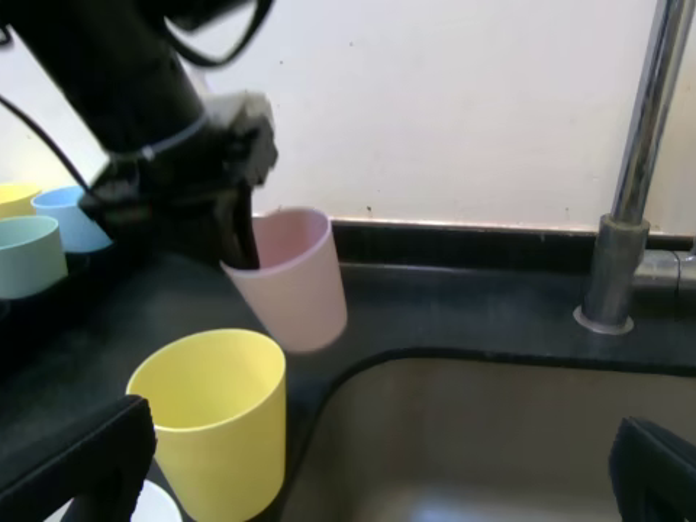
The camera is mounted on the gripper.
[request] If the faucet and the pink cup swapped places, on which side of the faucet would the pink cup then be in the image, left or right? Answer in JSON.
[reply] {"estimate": "right"}
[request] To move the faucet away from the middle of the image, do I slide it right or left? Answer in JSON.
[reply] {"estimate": "right"}
